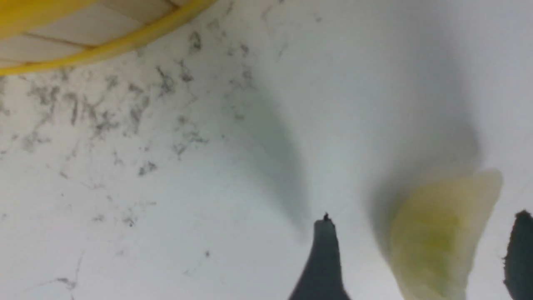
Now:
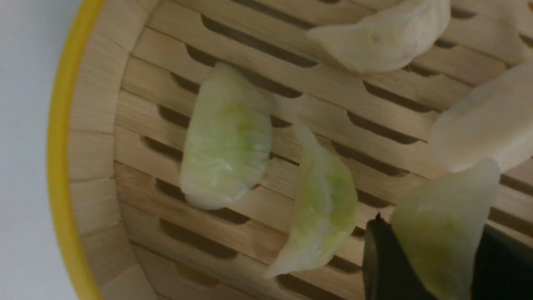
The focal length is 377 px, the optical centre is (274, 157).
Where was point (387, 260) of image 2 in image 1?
on the gripper
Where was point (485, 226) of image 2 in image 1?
on the gripper
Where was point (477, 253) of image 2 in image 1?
on the gripper
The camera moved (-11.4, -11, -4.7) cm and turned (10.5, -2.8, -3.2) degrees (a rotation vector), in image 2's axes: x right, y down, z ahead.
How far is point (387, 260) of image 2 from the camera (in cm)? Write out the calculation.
In image 1: it moves with the camera, so can't triangulate
Depth by eye ≈ 8.9 cm
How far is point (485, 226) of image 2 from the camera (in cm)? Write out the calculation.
In image 1: it moves with the camera, so can't triangulate
Depth by eye ≈ 10.2 cm
